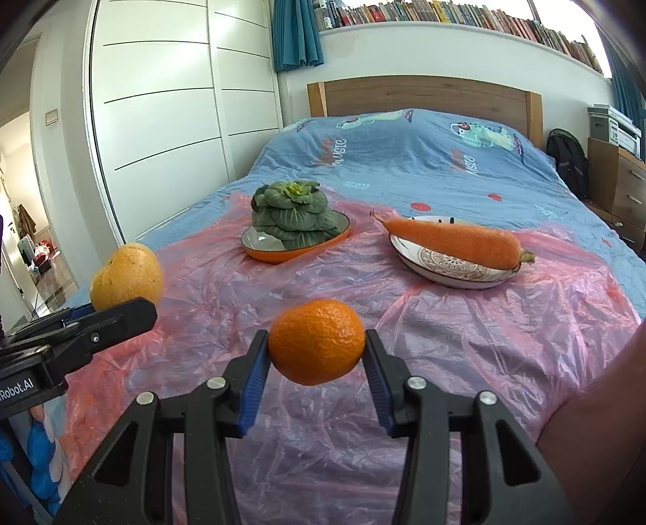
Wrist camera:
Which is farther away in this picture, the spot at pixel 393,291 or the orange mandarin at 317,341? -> spot at pixel 393,291
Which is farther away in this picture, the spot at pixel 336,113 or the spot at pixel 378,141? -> spot at pixel 336,113
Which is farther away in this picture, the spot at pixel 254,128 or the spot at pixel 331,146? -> spot at pixel 254,128
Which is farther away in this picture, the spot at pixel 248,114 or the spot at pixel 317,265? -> spot at pixel 248,114
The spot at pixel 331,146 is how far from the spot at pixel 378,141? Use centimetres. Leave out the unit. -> 20.0
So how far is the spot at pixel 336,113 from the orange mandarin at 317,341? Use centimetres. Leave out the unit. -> 169.8
